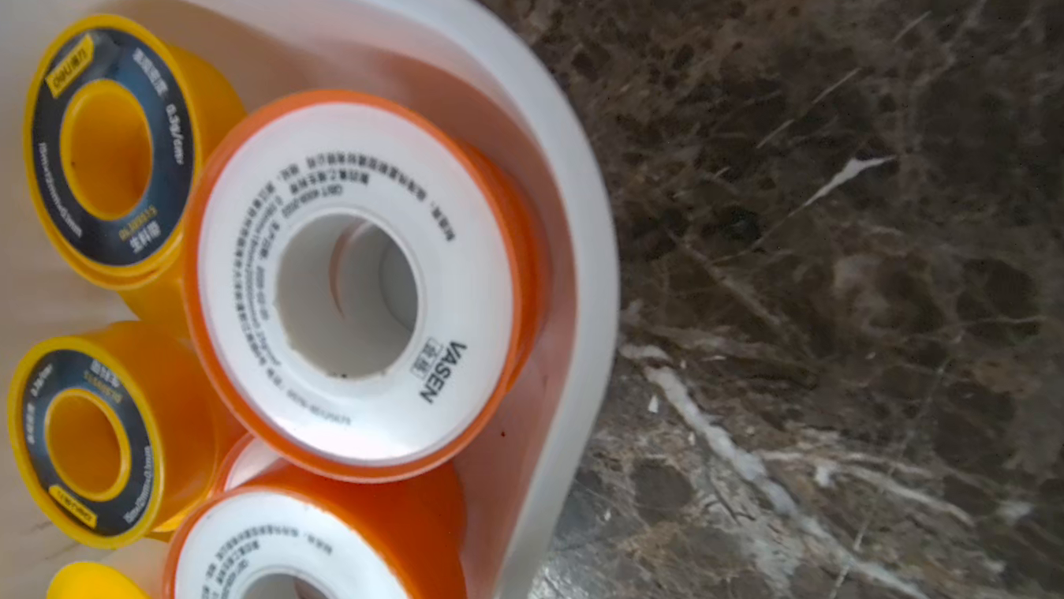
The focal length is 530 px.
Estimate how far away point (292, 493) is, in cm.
10.7
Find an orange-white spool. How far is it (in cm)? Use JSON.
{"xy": [305, 558], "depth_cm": 10.9}
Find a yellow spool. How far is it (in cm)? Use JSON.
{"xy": [121, 427], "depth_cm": 13.0}
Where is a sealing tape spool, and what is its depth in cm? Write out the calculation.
Pixel: (421, 292)
Edge pixels: (195, 192), (513, 382)
Span in the image = √((513 - 195)² + (382 - 192)²) = 370 px
Physical span ≈ 7.1 cm
Depth = focal length · physical span / span in the image = 530 · 7.1 / 370 = 10.2 cm
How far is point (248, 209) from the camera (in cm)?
10.2
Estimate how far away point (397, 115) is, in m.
0.091
